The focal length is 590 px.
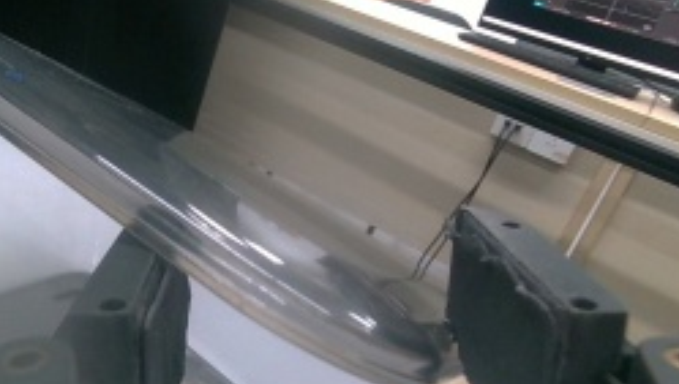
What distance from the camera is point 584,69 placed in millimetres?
1574

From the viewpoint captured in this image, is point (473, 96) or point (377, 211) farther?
point (377, 211)

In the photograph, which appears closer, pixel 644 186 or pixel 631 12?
pixel 644 186

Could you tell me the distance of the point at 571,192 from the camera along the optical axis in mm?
1335

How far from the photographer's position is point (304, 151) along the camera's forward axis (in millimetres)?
1652

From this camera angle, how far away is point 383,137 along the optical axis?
1521 mm

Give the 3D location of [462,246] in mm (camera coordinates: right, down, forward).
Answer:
(19, 9, 98)

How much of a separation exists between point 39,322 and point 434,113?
123.4 centimetres

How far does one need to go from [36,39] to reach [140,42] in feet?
0.837

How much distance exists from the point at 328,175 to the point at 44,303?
1332 millimetres

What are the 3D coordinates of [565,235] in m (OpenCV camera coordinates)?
(0.488, 0.098, 1.360)

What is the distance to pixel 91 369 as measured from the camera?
66 mm

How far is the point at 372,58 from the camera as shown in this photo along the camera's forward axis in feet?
3.629

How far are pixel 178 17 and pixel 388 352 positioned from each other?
1.360 metres

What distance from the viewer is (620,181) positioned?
4.253 feet

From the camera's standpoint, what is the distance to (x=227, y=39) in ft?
5.608

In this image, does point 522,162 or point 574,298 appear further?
point 522,162
